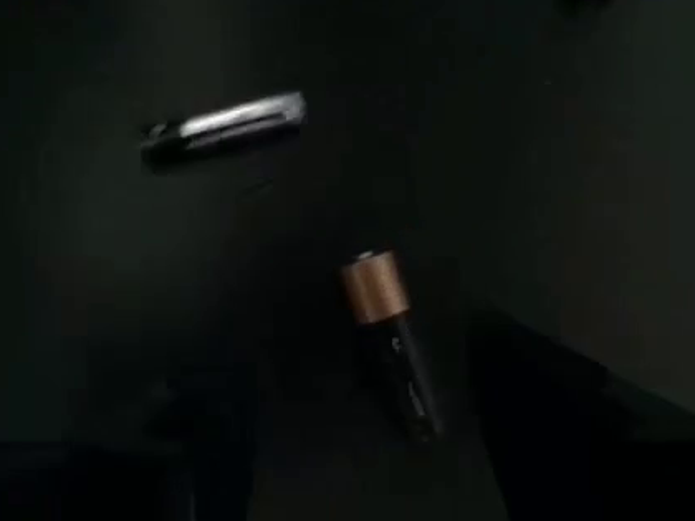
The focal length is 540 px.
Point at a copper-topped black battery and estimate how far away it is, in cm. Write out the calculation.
Pixel: (374, 286)
Edge pixels: (365, 253), (413, 437)
Size in pixels = √((413 − 365)² + (437 − 253)²) = 190 px
Physical size ≈ 5.2 cm
Distance from the camera = focal length × physical size / size in pixels = 540 × 5.2 / 190 = 14.8 cm
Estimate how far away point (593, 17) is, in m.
0.159
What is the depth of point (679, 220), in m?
0.155
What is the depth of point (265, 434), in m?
0.142
